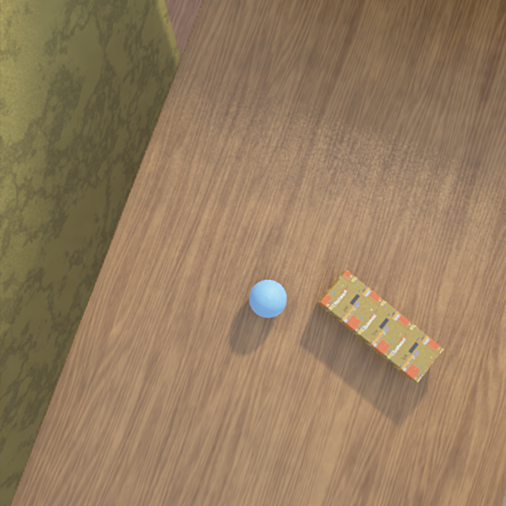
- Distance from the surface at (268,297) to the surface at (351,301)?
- Approx. 5 inches.
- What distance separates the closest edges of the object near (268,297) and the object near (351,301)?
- Approx. 2 inches.
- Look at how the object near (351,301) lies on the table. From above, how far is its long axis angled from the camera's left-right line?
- Approx. 40°.
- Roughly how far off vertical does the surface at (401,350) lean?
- Approx. 90°.
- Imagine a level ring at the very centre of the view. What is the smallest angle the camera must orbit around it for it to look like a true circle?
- Approx. 6°.
